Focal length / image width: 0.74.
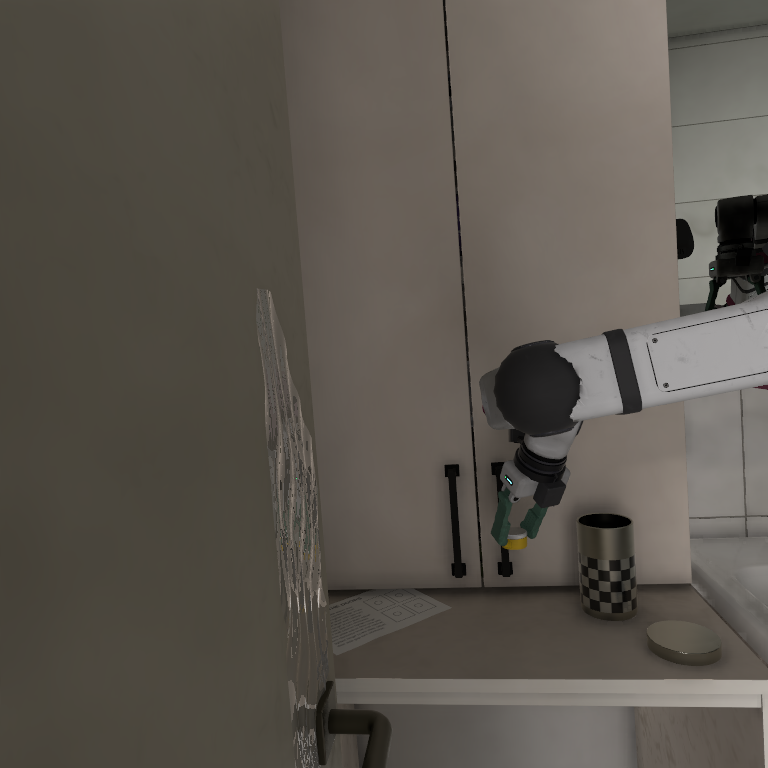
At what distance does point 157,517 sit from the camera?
291 millimetres

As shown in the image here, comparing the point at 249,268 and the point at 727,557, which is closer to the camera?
the point at 249,268

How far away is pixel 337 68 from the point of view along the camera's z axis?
93.5cm

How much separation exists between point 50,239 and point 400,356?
0.744 metres

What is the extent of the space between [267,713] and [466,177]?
0.788 metres

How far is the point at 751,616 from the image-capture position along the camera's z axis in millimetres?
874

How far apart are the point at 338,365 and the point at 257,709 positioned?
0.623 meters

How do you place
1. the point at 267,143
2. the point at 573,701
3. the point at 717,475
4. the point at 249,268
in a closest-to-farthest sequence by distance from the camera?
1. the point at 249,268
2. the point at 267,143
3. the point at 573,701
4. the point at 717,475

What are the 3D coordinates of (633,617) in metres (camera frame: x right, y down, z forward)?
(0.362, 0.339, 0.838)

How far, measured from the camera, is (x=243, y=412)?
1.355ft

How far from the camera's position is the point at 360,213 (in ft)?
3.105

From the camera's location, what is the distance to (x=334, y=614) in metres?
0.919

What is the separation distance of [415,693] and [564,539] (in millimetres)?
356

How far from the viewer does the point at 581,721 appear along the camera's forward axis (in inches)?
50.24

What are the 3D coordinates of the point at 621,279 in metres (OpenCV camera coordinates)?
(0.370, -0.163, 0.900)

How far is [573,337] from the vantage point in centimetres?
91.5

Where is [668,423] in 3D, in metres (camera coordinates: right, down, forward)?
(0.446, 0.062, 0.905)

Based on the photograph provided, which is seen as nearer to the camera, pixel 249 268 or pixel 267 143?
pixel 249 268

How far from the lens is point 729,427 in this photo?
1193mm

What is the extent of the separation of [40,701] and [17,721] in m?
0.011

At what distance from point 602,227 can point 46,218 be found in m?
0.841

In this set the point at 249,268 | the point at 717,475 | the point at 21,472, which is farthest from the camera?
the point at 717,475

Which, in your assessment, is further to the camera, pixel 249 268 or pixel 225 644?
pixel 249 268
